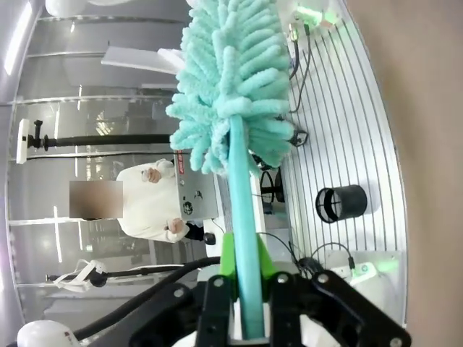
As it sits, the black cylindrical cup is 9.7cm tall.
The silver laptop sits 103.6cm from the camera.
